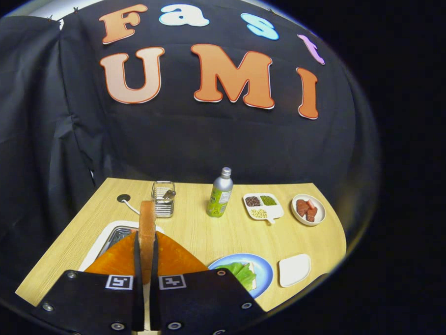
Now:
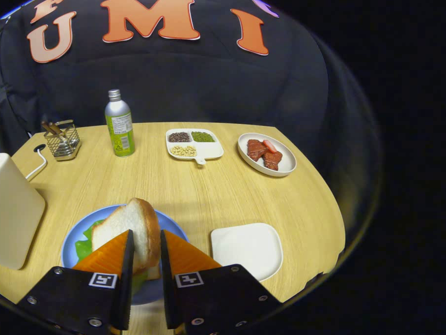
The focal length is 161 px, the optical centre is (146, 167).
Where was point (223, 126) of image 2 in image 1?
[279, 188]
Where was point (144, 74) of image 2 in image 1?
[224, 138]
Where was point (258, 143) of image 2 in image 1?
[304, 203]
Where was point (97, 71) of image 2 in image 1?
[182, 128]
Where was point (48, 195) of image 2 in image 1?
hidden
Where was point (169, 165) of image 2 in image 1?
[250, 224]
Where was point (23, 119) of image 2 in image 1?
[88, 157]
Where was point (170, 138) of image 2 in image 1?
[247, 203]
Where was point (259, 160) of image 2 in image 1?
[304, 216]
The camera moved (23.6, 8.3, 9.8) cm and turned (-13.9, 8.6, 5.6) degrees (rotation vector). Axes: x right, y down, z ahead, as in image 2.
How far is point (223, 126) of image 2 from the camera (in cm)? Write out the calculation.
In image 1: (279, 188)
Lens distortion: too large to triangulate
Depth by eye ≈ 58.2 cm
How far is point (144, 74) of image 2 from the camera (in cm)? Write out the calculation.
In image 1: (224, 138)
Lens distortion: too large to triangulate
Depth by eye ≈ 52.8 cm
